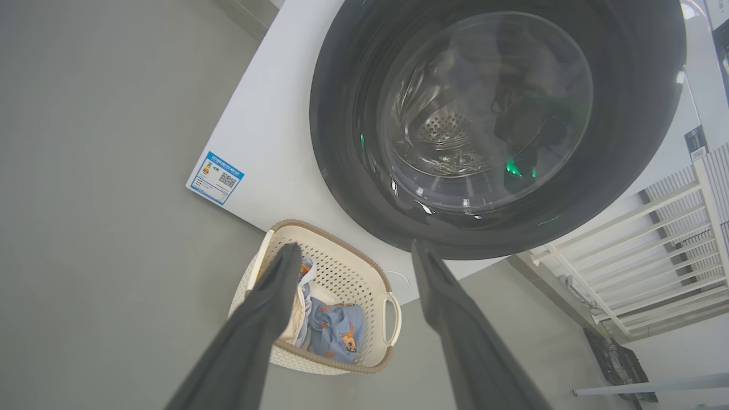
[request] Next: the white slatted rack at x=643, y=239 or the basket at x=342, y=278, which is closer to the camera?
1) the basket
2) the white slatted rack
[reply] 1)
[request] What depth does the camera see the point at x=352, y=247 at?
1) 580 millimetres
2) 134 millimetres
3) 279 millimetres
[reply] 1)
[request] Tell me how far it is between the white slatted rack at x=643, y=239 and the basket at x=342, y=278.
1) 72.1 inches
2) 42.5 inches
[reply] 1)
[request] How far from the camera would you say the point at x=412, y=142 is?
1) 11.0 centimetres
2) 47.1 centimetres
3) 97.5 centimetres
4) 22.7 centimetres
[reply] 2)
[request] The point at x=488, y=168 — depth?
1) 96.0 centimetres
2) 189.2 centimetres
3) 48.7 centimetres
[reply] 3)
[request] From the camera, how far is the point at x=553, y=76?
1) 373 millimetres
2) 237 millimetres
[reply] 1)
